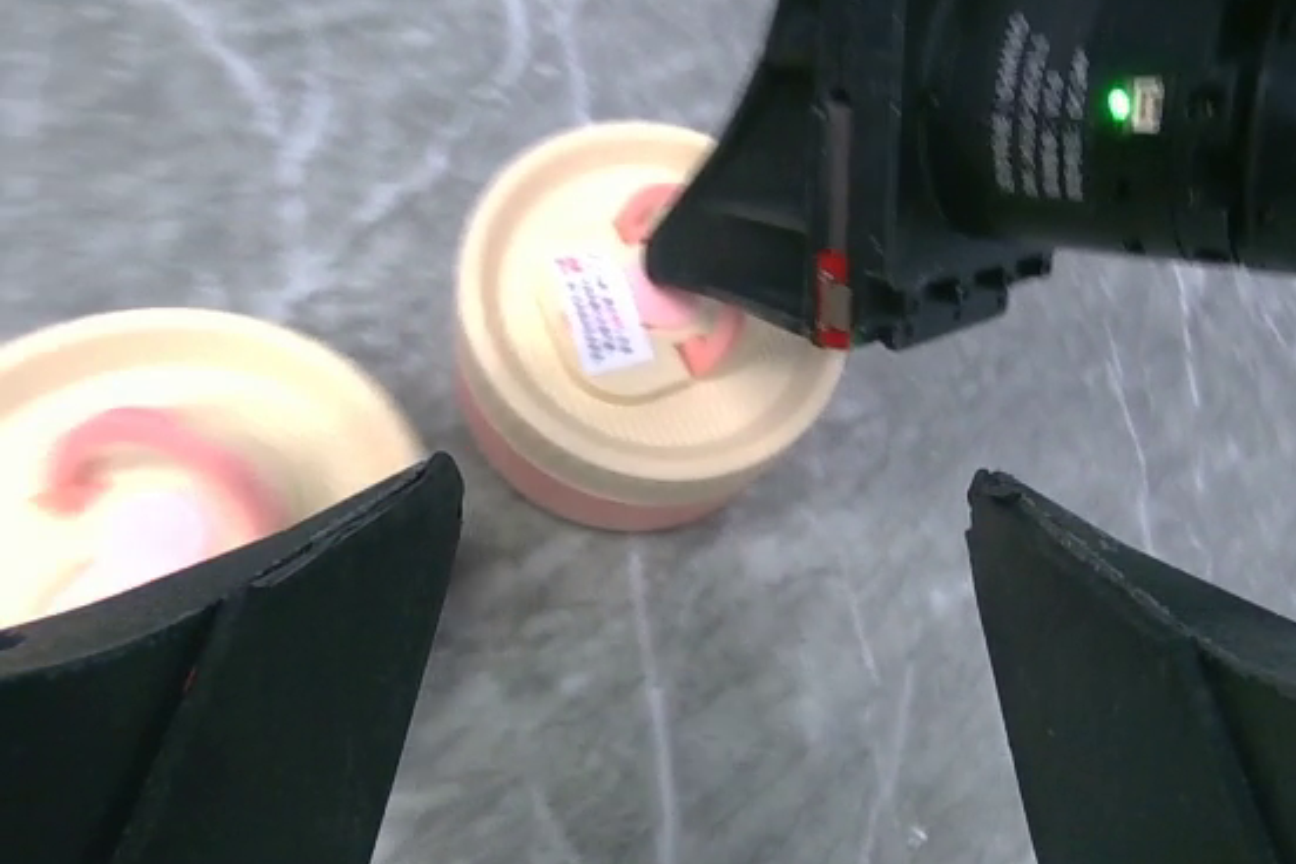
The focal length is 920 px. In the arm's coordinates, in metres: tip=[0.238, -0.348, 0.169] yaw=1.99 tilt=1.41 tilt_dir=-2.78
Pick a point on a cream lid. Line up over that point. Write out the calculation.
Cream lid: pixel (639, 393)
Where the gripper would land: (537, 669)
Offset right in the picture ≈ 0.008 m
Offset up in the picture ≈ 0.062 m
Picture right, in the arm's axes = (cos(yaw), sin(yaw)) = (cos(1.99), sin(1.99)) = (-0.407, 0.913)
Picture up, in the arm's axes = (-sin(yaw), cos(yaw)) = (-0.913, -0.407)
Move = offset right · picture right + offset up · picture up = 0.008 · (-0.407, 0.913) + 0.062 · (-0.913, -0.407) = (-0.060, -0.018) m
New position = tip + move = (0.238, -0.348) + (-0.060, -0.018) = (0.178, -0.366) m
Distance to move = √((-0.060)² + (-0.018)²) = 0.063 m
Lined up before moving (within 0.02 m)? 0.063 ≥ 0.02, so no
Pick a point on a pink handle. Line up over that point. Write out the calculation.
Pink handle: pixel (81, 454)
Where the gripper would land: (537, 669)
Offset right in the picture ≈ -0.112 m
Offset up in the picture ≈ 0.021 m
Picture right, in the arm's axes = (cos(yaw), sin(yaw)) = (cos(1.99), sin(1.99)) = (-0.407, 0.913)
Picture up, in the arm's axes = (-sin(yaw), cos(yaw)) = (-0.913, -0.407)
Move = offset right · picture right + offset up · picture up = -0.112 · (-0.407, 0.913) + 0.021 · (-0.913, -0.407) = (0.026, -0.111) m
New position = tip + move = (0.238, -0.348) + (0.026, -0.111) = (0.264, -0.459) m
Distance to move = √(0.026² + (-0.111)²) = 0.114 m
Lined up before moving (within 0.02 m)? 0.114 ≥ 0.02, so no
